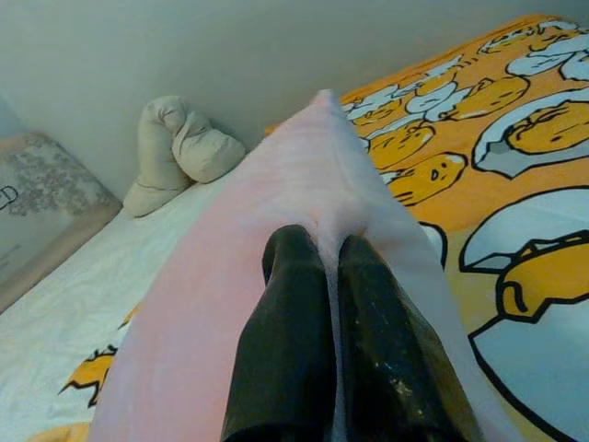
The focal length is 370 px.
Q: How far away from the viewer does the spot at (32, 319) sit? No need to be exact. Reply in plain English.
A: Depth: 92 cm.
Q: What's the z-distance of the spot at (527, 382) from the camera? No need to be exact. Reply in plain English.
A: About 23 cm from the camera.
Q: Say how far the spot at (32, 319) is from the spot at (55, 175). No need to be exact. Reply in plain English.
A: That's roughly 76 cm.
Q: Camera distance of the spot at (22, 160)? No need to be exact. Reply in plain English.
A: The camera is 140 cm from the spot at (22, 160).
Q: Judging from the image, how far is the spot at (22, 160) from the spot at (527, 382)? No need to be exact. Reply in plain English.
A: It comes to 169 cm.
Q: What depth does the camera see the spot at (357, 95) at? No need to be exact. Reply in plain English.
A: Around 111 cm.
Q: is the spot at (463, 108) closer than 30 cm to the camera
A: no
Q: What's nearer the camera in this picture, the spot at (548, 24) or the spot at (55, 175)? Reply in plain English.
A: The spot at (548, 24) is nearer the lens.
